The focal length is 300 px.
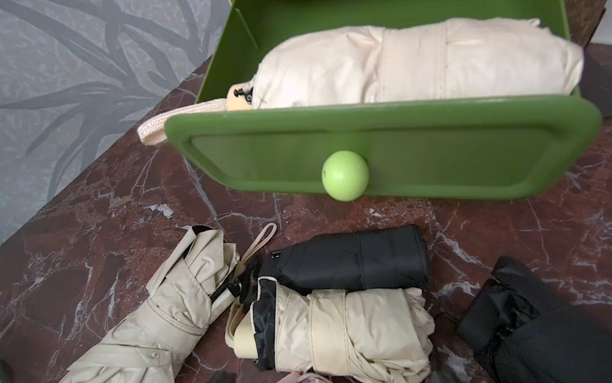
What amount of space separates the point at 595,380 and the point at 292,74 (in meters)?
0.24

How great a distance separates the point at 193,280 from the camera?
0.28 meters

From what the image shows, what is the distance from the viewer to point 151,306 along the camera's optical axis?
0.28 m

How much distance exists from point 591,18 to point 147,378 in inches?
20.26

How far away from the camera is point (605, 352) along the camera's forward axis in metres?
0.16

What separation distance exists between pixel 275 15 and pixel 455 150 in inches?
7.97

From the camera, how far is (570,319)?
0.18 metres

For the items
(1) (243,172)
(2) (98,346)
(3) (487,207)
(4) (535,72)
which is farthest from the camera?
(3) (487,207)

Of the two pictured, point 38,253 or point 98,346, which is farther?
point 38,253

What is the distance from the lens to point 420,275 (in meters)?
0.23

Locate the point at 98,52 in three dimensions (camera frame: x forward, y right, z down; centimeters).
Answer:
(57.7, -36.3, -22.6)

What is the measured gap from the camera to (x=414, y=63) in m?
0.14

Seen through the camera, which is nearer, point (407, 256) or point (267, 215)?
point (407, 256)

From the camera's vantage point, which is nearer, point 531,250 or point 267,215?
point 531,250

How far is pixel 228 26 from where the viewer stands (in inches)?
8.87

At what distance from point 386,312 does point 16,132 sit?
0.64 metres

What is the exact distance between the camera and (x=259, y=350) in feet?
0.76

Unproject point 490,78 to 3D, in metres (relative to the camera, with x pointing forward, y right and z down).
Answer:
(0.126, 0.081, -0.046)

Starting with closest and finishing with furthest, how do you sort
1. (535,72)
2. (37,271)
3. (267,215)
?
(535,72) → (267,215) → (37,271)

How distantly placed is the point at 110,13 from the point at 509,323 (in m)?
0.72

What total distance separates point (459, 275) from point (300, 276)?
0.490 ft

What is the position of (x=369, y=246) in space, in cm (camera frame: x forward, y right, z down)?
(25.5, 5.7, 4.5)

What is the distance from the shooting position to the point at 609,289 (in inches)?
8.66
